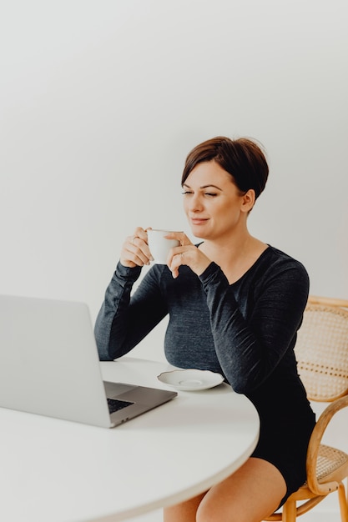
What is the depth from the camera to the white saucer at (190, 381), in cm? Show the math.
Edges: (157, 378), (223, 381)
Actual size parallel to the image plane ≈ 15.9 cm
Apparent size = sqrt((223 - 157)^2 + (381 - 378)^2) = 66 px
Focal length ≈ 630 px
Distance = focal length * actual size / apparent size = 630 * 15.9 / 66 = 151.8 cm
